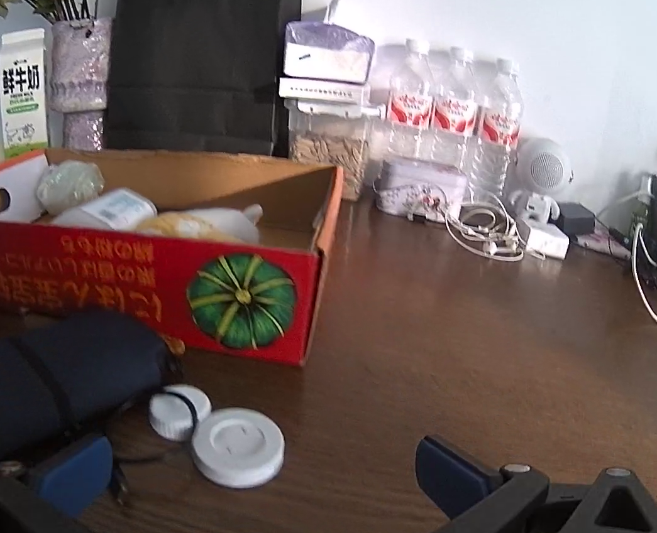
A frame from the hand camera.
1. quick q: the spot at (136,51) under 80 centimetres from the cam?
Yes
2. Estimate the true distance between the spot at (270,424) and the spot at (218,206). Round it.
30 centimetres
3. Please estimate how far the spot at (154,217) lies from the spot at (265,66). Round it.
34 centimetres
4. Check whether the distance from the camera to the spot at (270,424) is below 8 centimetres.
No
